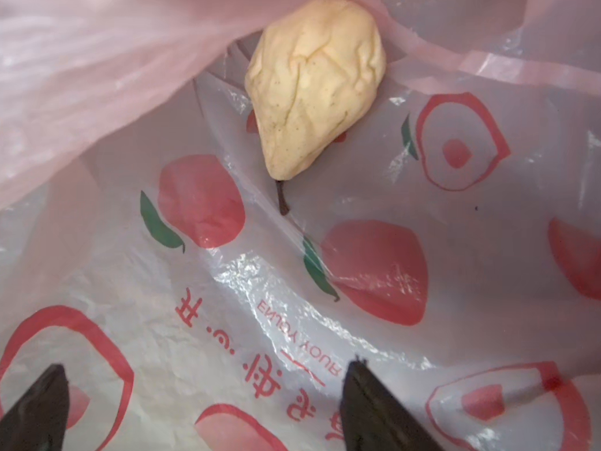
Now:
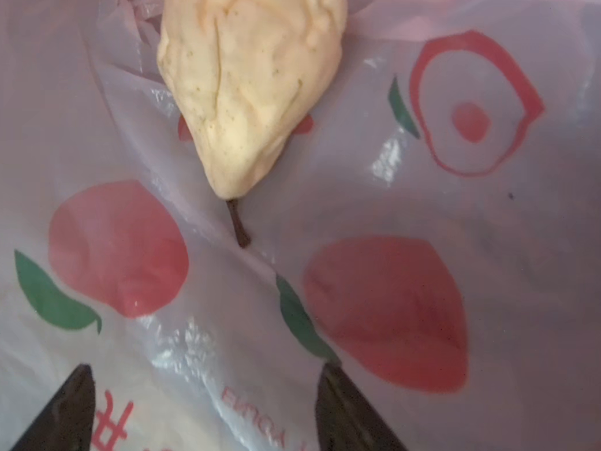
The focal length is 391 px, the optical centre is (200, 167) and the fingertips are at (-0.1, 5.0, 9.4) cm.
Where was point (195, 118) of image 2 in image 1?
[269, 123]
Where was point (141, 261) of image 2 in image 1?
[212, 212]
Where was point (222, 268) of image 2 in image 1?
[267, 225]
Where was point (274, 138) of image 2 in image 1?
[321, 145]
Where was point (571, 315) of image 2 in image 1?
[499, 290]
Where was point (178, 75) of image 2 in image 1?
[263, 92]
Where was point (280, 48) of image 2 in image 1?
[338, 89]
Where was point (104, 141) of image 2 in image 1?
[193, 124]
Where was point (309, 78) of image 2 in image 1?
[353, 111]
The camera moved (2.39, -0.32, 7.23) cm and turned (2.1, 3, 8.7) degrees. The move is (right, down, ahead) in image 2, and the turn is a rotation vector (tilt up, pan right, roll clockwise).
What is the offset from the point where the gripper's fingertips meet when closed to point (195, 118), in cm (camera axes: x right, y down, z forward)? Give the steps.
Same point in image 1: (269, 123)
Lens distortion: small
Without the rotation = (269, 123) rotated by (-2.1, -3, -8.7) degrees = (242, 129)
Parallax in x = 242 - 195 = 47 px
Pixels from centre = 242 - 200 = 42 px
Depth = (focal length · move right - pixels from centre · move ahead) / parallax = (391 · 2.39 - 42 · 7.23) / 47 = (934.49 - 303.66) / 47 = 630.83 / 47 = 13.4 cm
Right of the camera = (x - centre x) · depth / focal length = (195 - 200) · 13.4 / 391 = -0.2 cm
Down from the camera = (y - centre y) · depth / focal length = (118 - 167) · 13.4 / 391 = -1.7 cm
Offset = (right, down, depth) - fingertips = (-0.2, -1.7, 13.4) - (-0.1, 5.0, 9.4) = (-0.1, -6.7, 4.0) cm
Between the fingers? no
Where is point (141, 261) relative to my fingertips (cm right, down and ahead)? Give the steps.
Same point in image 1: (212, 212)
Lens distortion: small
Without the rotation = (212, 212) rotated by (-2.1, -3, -8.7) degrees = (199, 226)
Parallax in x = 199 - 141 = 58 px
Pixels from centre = 199 - 200 = -1 px
Depth = (focal length · move right - pixels from centre · move ahead) / parallax = (391 · 2.39 - (-1) · 7.23) / 58 = (934.49 - (-7.23)) / 58 = 941.72 / 58 = 16.2 cm
Right of the camera ≈ -2.4 cm
Down from the camera ≈ 3.6 cm
Offset = (right, down, depth) - fingertips = (-2.4, 3.6, 16.2) - (-0.1, 5.0, 9.4) = (-2.3, -1.4, 6.8) cm
Between the fingers? no
